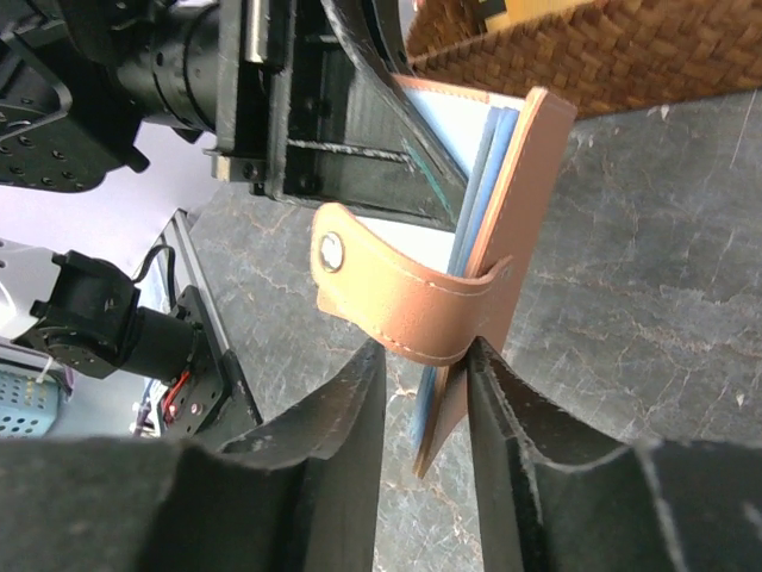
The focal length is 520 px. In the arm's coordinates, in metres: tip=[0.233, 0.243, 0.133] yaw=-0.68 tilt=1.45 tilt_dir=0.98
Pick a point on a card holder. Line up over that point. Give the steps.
Card holder: pixel (422, 309)
Where the gripper would land: (426, 345)
Error right in the image ≈ 0.021 m
Error up in the image ≈ -0.006 m, after correcting for the viewing angle (in raw pixels, the point is above the landing spot)
Image right, in the arm's axes = (cos(yaw), sin(yaw)) = (cos(-0.68), sin(-0.68)) = (0.778, -0.629)
Image up, in the arm's axes = (-sin(yaw), cos(yaw)) = (0.629, 0.778)
Move = error right × image right + error up × image up = 0.021 × (0.778, -0.629) + (-0.006) × (0.629, 0.778) = (0.013, -0.018) m
Goal = tip + move = (0.233, 0.243) + (0.013, -0.018) = (0.246, 0.225) m
Distance to move = √(0.013² + (-0.018)²) = 0.022 m
Lined up before moving (within 0.02 m)? 0.022 ≥ 0.02, so no
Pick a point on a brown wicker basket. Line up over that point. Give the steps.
Brown wicker basket: pixel (622, 54)
Where the gripper would land: (426, 345)
Error right in the image ≈ 0.062 m
Error up in the image ≈ 0.167 m
Image right, in the arm's axes = (cos(yaw), sin(yaw)) = (cos(-0.68), sin(-0.68)) = (0.778, -0.629)
Image up, in the arm's axes = (-sin(yaw), cos(yaw)) = (0.629, 0.778)
Move = error right × image right + error up × image up = 0.062 × (0.778, -0.629) + 0.167 × (0.629, 0.778) = (0.153, 0.091) m
Goal = tip + move = (0.233, 0.243) + (0.153, 0.091) = (0.386, 0.334) m
Distance to move = √(0.153² + 0.091²) = 0.178 m
Lined up before moving (within 0.02 m)? 0.178 ≥ 0.02, so no
